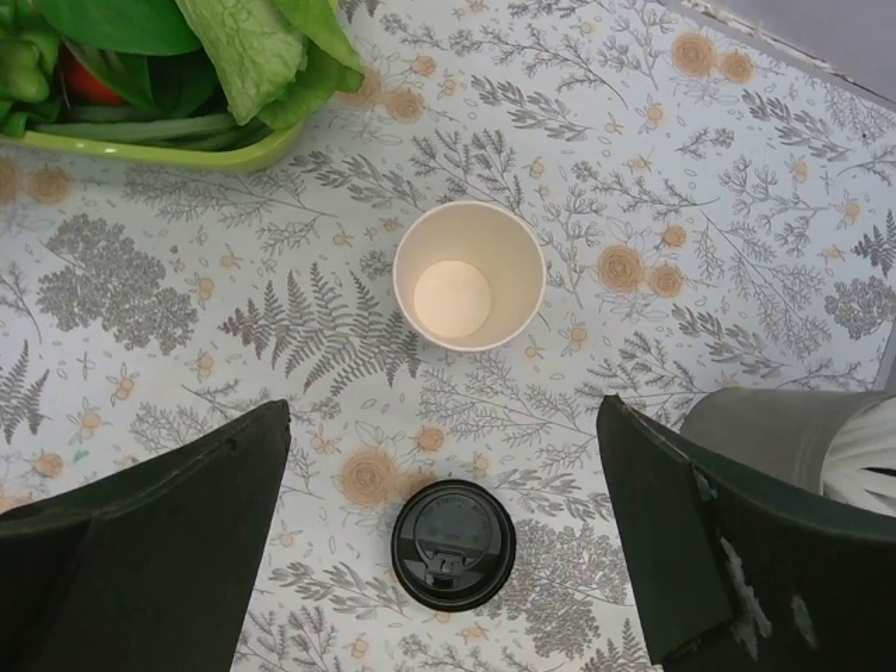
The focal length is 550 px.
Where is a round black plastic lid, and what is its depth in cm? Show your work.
Position in the image: (452, 535)
Opposite edges: (408, 591), (498, 501)
Span in pixels = sqrt((498 - 408)^2 + (591 - 501)^2) = 127 px
True span: about 9.1 cm
Depth = focal length * true span / span in pixels = 550 * 9.1 / 127 = 39.4 cm
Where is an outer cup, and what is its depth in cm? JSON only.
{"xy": [478, 234], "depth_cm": 36.6}
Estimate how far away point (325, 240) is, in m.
0.436
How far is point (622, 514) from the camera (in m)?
0.131
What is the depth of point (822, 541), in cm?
6.1
